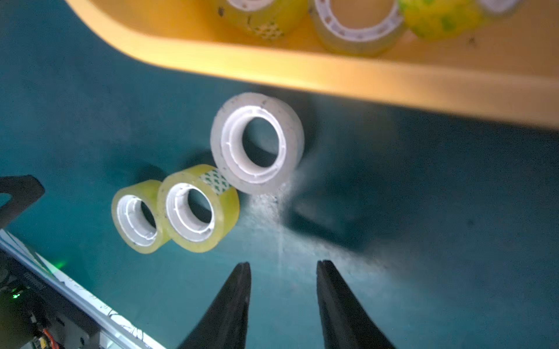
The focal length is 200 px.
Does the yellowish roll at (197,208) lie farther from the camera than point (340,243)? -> Yes
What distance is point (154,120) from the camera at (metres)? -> About 0.132 m
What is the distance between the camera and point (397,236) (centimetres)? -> About 10.2 cm
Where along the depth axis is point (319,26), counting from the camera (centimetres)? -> About 8.4 cm
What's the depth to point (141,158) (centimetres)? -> About 14.2 cm
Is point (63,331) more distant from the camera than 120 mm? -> Yes
